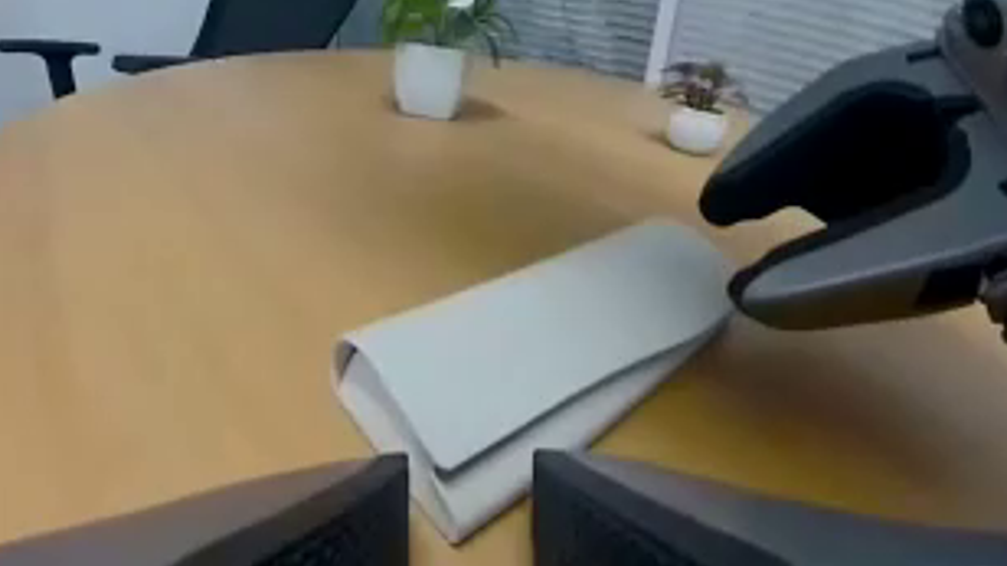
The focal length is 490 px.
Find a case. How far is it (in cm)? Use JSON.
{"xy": [534, 371], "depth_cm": 13.5}
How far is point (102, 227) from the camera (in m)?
0.22
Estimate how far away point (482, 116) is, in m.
0.49
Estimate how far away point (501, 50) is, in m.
1.15
